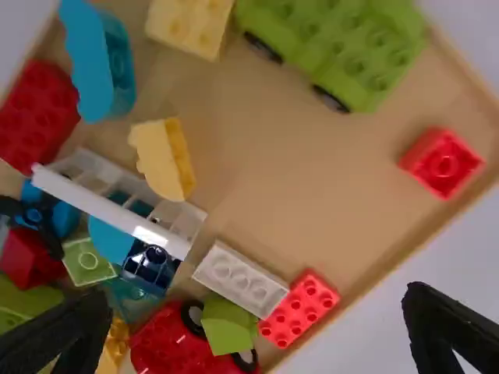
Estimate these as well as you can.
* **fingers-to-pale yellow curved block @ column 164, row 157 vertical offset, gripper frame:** 1.3 centimetres up
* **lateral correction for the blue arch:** Left
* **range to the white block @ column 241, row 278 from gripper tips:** 11.9 centimetres
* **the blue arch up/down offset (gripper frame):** 6.3 centimetres up
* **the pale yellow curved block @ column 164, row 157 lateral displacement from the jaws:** 5.2 centimetres to the left
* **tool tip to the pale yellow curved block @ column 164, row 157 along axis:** 9.3 centimetres
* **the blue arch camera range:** 15.6 centimetres
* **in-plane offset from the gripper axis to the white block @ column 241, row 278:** 1.1 centimetres to the left, 7.5 centimetres down
